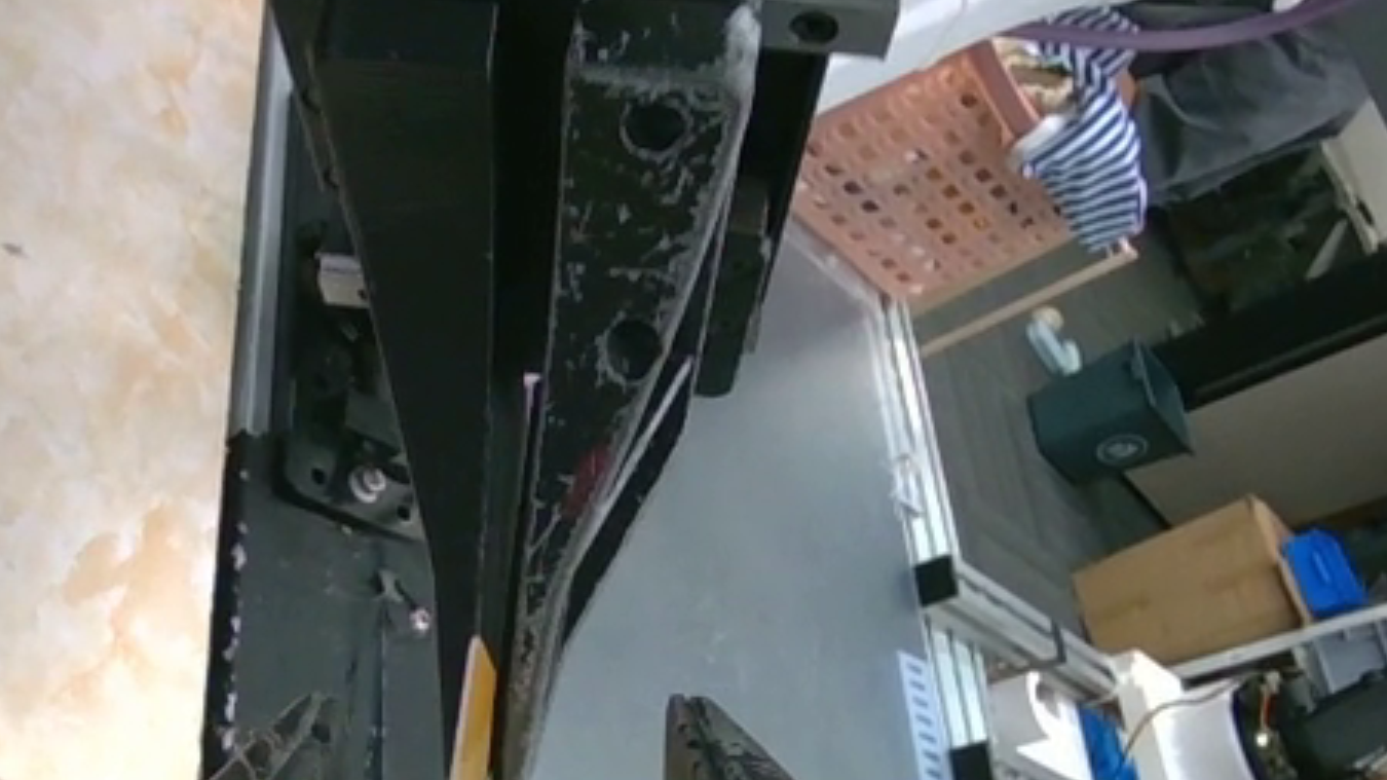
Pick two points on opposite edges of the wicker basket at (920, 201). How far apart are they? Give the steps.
True span ≈ 13.4 cm
Edge pixels: (822, 238), (1008, 149)
Apparent span = √((1008 − 822)² + (238 − 149)²) = 206 px
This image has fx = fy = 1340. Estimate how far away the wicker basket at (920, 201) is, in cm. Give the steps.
Distance = focal length × true span / apparent span = 1340 × 13.4 / 206 = 87.2 cm
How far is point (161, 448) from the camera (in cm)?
43.7
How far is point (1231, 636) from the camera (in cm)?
345.4
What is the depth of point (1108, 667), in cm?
101.3
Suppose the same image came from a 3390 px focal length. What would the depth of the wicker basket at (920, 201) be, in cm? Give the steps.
Distance = focal length × true span / apparent span = 3390 × 13.4 / 206 = 220.5 cm
